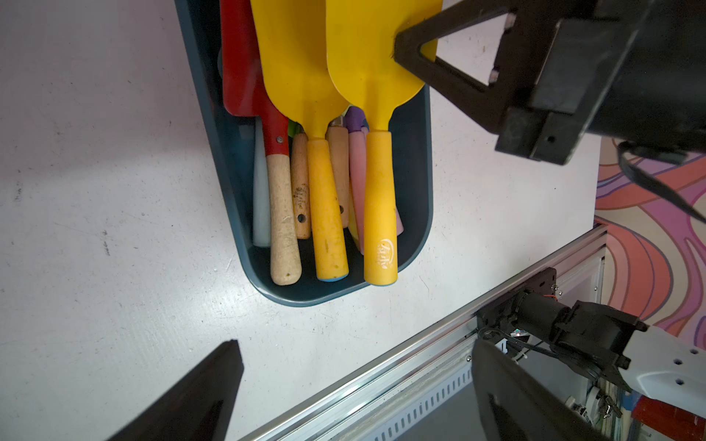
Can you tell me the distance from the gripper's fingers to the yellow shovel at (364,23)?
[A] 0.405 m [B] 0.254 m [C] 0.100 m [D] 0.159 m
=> D
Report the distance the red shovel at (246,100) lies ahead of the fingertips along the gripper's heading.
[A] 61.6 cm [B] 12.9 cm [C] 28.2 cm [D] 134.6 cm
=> B
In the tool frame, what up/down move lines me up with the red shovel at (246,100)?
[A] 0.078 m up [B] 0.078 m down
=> A
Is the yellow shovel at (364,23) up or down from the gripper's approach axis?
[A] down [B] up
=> B
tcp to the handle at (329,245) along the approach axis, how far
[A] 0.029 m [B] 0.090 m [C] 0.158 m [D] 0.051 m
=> B
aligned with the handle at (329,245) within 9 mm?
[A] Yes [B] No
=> B
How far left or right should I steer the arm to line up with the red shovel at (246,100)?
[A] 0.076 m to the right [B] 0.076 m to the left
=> B
